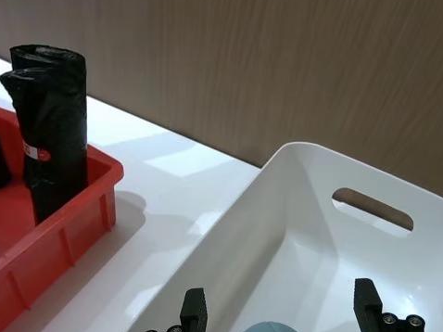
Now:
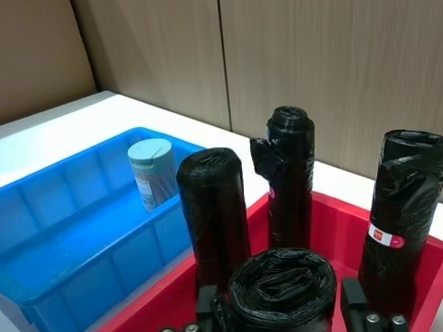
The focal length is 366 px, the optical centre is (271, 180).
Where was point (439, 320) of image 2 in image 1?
[125, 231]
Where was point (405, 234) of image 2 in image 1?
[50, 147]
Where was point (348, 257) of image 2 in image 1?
hidden
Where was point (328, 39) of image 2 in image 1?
out of view
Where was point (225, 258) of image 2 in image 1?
out of view
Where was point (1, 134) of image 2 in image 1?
out of view
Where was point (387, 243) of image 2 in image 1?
[35, 156]
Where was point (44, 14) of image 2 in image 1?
out of view
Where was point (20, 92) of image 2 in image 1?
out of view
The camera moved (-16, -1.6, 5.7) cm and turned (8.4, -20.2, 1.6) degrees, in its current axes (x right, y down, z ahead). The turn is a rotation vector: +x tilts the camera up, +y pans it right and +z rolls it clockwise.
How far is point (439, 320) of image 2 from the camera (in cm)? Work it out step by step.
In image 1: (125, 231)
Lens distortion: small
Without the rotation = (125, 231) rotated by (-8.4, 20.2, -1.6) degrees = (261, 284)
Shift in x = 261 − 439 = -178 px
Pixels from centre = 261 − 271 = -10 px
Depth = (focal length × move right − pixels from centre × move ahead) ÷ shift = (366 × (-16) − (-10) × 5.7) ÷ (-178) = (-5856 − (-57)) ÷ (-178) = -5799 ÷ (-178) = 32.6 cm
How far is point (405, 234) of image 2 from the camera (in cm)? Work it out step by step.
In image 1: (50, 147)
Lens distortion: small
Without the rotation = (50, 147) rotated by (-8.4, 20.2, -1.6) degrees = (201, 206)
Shift in x = 201 − 405 = -204 px
Pixels from centre = 201 − 271 = -70 px
Depth = (focal length × move right − pixels from centre × move ahead) ÷ shift = (366 × (-16) − (-70) × 5.7) ÷ (-204) = (-5856 − (-399)) ÷ (-204) = -5457 ÷ (-204) = 26.8 cm
